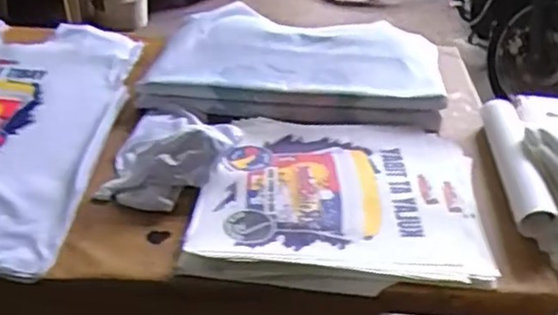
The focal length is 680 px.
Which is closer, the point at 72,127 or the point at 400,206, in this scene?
the point at 400,206

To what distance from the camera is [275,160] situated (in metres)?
1.090

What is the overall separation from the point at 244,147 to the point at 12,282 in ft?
1.347

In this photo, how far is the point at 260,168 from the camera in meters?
1.077

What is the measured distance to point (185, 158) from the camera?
1.048m

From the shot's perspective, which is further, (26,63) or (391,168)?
(26,63)

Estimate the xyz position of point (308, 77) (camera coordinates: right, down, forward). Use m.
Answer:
(0.053, -0.147, 1.243)

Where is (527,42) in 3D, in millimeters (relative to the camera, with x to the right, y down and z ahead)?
(935, -432, 2552)

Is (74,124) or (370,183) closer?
(370,183)

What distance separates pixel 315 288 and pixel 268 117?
397 mm

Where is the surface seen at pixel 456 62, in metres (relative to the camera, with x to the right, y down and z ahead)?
(0.365, -0.194, 1.393)

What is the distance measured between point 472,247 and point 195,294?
0.379 m

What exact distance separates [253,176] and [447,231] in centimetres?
30.4

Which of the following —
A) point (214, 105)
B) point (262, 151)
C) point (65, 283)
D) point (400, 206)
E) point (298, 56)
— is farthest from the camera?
point (298, 56)

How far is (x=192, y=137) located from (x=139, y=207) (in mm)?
139

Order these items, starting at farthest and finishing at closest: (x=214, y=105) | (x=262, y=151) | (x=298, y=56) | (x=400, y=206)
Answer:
(x=298, y=56)
(x=214, y=105)
(x=262, y=151)
(x=400, y=206)

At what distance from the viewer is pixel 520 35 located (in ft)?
8.455

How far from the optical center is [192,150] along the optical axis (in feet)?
3.444

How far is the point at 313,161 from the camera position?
1107 millimetres

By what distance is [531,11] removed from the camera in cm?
248.4

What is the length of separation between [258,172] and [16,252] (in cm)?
37.2

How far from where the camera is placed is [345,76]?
127.7 cm

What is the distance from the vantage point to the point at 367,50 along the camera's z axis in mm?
1351
